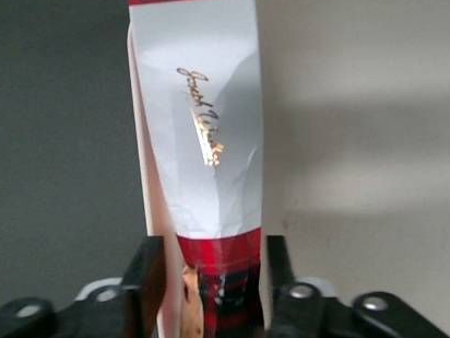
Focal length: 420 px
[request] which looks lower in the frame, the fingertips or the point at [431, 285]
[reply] the point at [431, 285]
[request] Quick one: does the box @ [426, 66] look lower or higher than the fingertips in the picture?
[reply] higher
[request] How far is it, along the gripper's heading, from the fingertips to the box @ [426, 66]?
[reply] approx. 5.2 centimetres
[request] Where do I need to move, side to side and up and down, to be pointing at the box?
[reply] 10.2 centimetres to the right, 6.8 centimetres up
